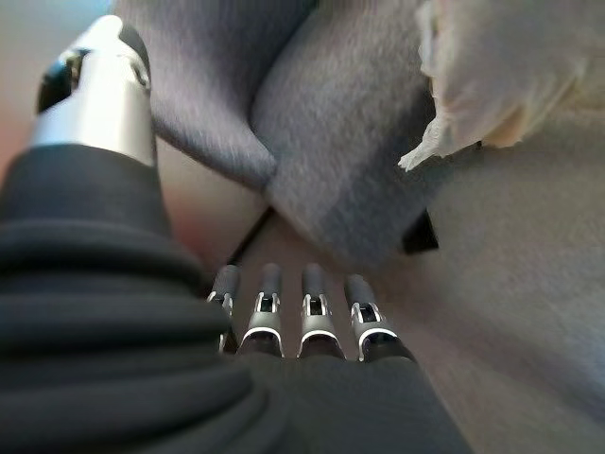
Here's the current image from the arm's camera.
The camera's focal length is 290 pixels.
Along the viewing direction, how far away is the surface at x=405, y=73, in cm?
I'd estimate 39.7 cm.
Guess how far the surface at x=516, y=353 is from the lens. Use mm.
504 mm.
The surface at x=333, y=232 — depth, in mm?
The depth is 410 mm.
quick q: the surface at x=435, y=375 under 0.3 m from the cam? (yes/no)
no
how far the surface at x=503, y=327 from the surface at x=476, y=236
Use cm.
Roughly 17.7 cm.
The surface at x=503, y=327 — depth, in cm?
Approximately 53.1 cm.
